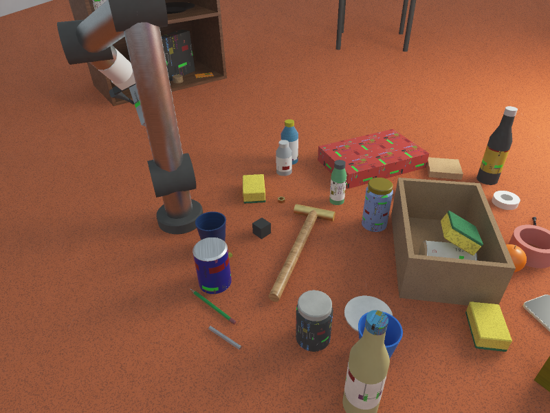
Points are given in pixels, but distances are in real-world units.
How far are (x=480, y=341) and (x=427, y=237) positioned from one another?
32.4 cm

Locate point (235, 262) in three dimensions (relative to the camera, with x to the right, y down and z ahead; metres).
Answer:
(-0.096, 0.136, 0.986)

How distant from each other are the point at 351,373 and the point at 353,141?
34.71 inches

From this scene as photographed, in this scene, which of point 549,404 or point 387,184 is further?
point 387,184

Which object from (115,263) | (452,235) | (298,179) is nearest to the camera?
(452,235)

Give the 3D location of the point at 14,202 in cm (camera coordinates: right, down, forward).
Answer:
(-77.5, -1.1, 120.8)

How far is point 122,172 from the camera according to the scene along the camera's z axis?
1.332m

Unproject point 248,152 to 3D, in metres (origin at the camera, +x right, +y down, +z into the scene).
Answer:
(-0.092, -0.188, 1.420)

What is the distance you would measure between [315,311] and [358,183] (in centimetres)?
59.1

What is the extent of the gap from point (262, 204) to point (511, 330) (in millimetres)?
672

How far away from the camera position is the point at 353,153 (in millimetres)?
1288

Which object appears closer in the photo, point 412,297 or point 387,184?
point 412,297

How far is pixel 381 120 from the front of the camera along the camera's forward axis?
1.605m

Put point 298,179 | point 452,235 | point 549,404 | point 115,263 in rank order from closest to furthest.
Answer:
1. point 549,404
2. point 452,235
3. point 115,263
4. point 298,179

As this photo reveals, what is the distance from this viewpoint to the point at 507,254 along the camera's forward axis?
0.818 meters

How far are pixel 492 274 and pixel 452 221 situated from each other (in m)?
0.141

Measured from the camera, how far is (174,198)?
3.392 feet

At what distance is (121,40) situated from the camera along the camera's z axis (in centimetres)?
196.1

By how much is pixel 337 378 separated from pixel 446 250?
1.233ft

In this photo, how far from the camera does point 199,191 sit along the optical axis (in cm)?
123.6

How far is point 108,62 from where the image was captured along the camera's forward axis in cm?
102.7

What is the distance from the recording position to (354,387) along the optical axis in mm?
632
